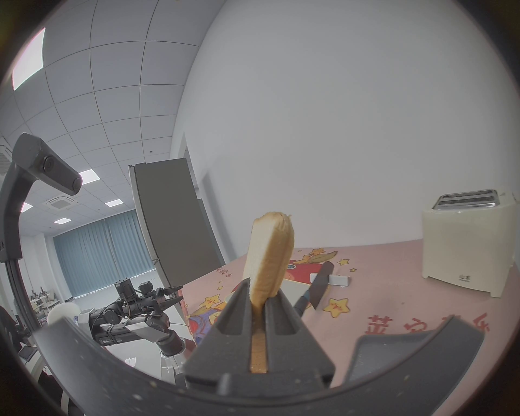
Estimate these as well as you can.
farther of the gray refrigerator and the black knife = the gray refrigerator
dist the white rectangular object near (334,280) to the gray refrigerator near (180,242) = 107.4 centimetres
